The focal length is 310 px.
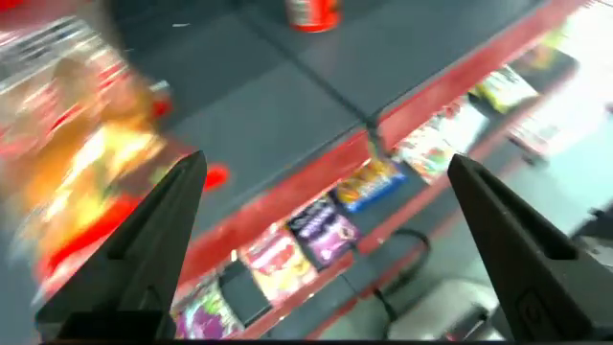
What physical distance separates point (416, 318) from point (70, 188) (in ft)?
2.99

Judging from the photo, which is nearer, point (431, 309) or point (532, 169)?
point (431, 309)

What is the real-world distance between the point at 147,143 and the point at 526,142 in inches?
55.25

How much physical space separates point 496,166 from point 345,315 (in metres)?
0.81

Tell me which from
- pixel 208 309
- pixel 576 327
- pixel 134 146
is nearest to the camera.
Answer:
pixel 576 327

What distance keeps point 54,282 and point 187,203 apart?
0.833 ft

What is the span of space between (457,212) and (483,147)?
420 millimetres

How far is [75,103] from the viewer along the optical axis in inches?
10.53

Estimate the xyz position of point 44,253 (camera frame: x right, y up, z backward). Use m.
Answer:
(-0.222, -0.064, -0.271)

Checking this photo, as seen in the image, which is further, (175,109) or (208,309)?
(208,309)

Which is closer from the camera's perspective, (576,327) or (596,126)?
(576,327)

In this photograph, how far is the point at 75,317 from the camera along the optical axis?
63 mm

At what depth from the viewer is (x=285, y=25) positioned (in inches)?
17.21

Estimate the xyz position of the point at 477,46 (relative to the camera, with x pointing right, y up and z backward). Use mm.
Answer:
(206, 157, -373)

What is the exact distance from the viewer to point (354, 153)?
33.8cm

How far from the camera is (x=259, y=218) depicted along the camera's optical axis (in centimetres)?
30.8

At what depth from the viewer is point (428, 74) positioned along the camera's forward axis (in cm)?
35.6

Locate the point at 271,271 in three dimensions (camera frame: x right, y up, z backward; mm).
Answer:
(-68, -195, -661)

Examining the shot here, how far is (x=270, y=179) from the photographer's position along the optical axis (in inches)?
12.22

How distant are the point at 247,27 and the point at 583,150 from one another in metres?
1.54

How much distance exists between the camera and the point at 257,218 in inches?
12.06

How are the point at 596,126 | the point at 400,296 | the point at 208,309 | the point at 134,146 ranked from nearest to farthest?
the point at 134,146 → the point at 208,309 → the point at 400,296 → the point at 596,126

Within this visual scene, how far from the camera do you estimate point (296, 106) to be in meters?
0.36
